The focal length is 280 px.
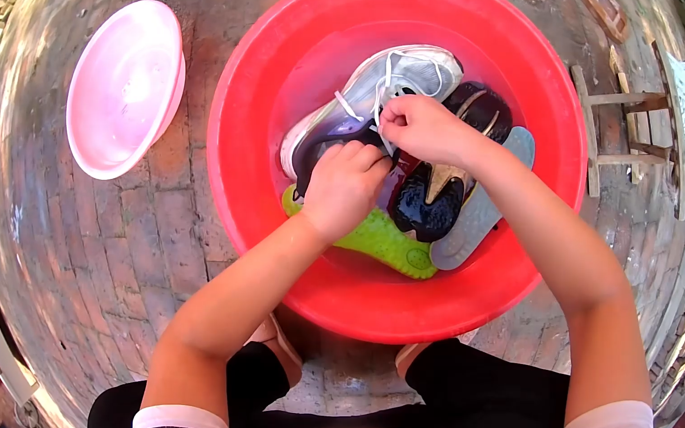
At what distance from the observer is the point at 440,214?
37.5cm

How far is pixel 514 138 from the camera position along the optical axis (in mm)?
391

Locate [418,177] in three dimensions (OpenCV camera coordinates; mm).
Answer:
(106, -52, 374)

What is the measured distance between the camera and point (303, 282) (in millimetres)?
371

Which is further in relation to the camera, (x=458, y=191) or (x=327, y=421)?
(x=327, y=421)

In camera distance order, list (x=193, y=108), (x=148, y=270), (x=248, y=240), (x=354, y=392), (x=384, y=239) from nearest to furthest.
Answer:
(x=248, y=240), (x=384, y=239), (x=193, y=108), (x=148, y=270), (x=354, y=392)

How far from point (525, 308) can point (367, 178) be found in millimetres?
571

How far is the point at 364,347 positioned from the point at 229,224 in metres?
0.42

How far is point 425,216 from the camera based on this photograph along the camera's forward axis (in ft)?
1.25

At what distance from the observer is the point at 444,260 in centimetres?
42.1

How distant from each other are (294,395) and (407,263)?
49.7 centimetres

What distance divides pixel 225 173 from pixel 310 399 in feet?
2.02

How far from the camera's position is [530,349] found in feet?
1.88

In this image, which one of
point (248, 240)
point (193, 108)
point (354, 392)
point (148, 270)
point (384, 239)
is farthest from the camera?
point (354, 392)

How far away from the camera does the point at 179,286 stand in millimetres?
556

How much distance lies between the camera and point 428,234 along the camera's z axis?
384 mm

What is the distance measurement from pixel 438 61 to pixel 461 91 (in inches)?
3.99

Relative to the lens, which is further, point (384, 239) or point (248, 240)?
point (384, 239)

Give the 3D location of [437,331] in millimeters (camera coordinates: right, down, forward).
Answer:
(130, 161, 340)

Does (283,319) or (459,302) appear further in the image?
(283,319)

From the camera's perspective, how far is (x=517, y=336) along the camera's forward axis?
1.841 feet

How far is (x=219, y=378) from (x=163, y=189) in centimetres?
44.1

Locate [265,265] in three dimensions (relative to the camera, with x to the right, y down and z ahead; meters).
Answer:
(-0.081, 0.055, 0.281)
